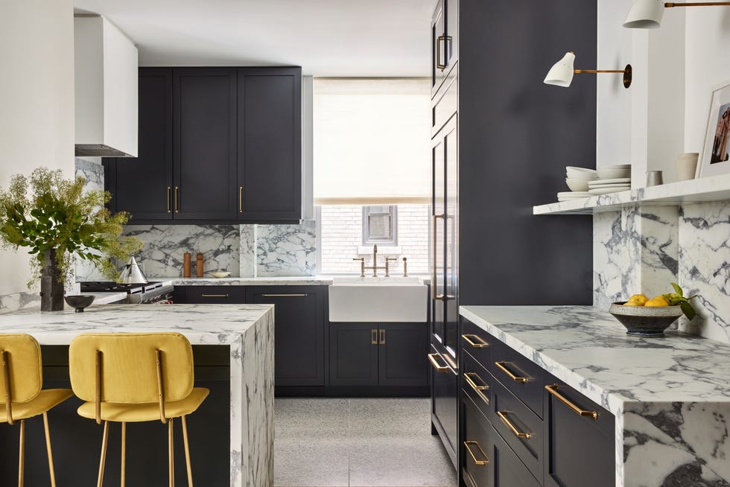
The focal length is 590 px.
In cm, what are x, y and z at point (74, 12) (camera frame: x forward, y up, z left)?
(371, 145, 182)

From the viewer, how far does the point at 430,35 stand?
408cm

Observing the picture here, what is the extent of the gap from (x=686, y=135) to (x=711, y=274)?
51 cm

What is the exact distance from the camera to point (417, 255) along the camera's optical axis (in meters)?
5.27

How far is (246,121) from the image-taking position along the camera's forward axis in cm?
478

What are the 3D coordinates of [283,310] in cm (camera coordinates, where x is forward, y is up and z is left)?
(464, -52, 64)

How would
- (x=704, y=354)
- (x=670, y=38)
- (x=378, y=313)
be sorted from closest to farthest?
(x=704, y=354) < (x=670, y=38) < (x=378, y=313)

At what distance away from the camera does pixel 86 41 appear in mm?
3834

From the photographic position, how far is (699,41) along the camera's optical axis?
2051mm

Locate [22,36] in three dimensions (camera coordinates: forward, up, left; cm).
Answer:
(288, 101, 166)

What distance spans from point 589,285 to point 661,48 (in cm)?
113

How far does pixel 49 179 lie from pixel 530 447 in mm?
2226

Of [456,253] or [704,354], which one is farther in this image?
[456,253]

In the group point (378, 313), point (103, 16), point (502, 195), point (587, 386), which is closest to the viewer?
point (587, 386)

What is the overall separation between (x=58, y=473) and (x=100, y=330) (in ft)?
2.47

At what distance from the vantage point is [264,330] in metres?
2.59

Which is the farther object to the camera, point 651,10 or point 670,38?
point 670,38

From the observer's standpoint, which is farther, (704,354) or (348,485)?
(348,485)

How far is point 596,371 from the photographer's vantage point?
1433 mm

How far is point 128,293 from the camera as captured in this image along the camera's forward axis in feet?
12.3

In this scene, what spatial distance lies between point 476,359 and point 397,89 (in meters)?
3.14

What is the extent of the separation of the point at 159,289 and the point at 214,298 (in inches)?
18.7

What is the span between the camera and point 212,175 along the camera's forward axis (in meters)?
4.79
